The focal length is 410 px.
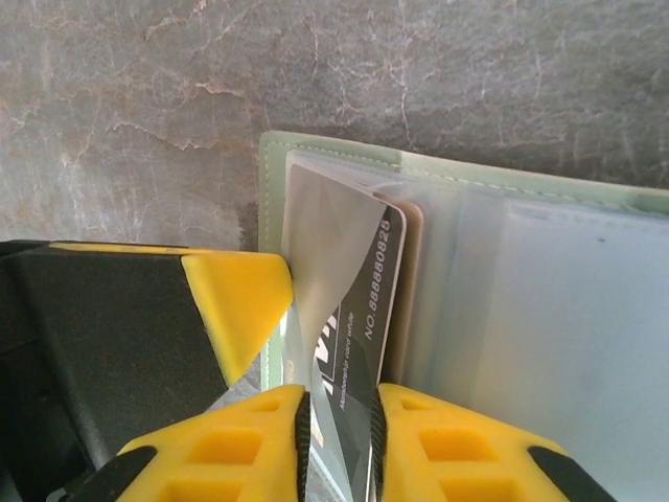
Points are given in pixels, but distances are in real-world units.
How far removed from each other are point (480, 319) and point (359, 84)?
67 millimetres

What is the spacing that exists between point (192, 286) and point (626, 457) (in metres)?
0.099

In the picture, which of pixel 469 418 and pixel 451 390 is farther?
pixel 451 390

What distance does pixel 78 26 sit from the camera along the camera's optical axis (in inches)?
7.02

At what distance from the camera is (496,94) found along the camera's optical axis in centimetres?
8.9

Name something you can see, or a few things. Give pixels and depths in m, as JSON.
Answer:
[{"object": "dark credit card", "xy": [368, 298], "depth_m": 0.101}]

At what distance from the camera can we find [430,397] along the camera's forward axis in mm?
81

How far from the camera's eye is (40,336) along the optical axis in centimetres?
9.1

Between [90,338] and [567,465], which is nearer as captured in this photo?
[567,465]

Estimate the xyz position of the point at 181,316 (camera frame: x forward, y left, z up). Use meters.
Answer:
(0.097, 0.037, -0.016)

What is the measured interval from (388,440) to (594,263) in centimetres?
5.0

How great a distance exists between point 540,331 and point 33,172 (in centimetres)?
28.8

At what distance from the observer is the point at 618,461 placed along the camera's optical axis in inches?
3.23

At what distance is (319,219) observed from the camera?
115 millimetres

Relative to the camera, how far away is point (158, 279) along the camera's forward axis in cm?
9.4

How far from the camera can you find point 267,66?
123 mm

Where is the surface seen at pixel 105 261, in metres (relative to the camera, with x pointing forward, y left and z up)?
(0.090, 0.052, -0.003)

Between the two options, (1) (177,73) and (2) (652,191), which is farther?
(1) (177,73)
